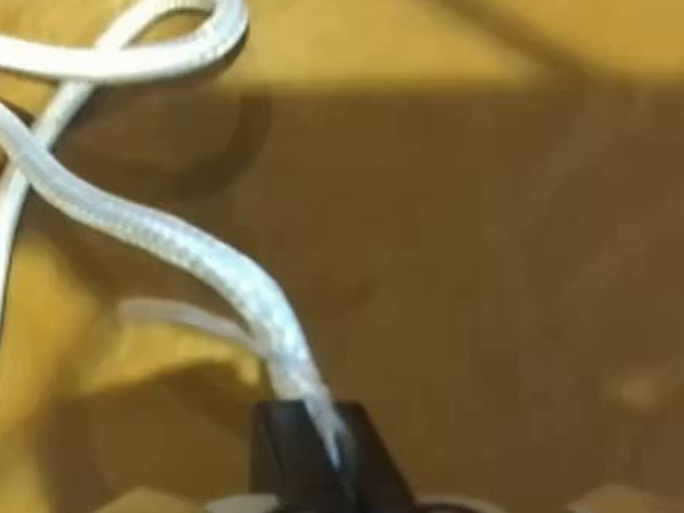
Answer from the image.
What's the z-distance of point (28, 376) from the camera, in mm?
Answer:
Close to 241 millimetres.
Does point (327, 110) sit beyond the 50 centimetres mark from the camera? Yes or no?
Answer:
no
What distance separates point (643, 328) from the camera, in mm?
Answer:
Depth: 252 millimetres.
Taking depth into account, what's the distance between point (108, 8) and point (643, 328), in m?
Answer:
Close to 0.131 metres.
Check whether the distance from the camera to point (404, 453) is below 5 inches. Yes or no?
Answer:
no
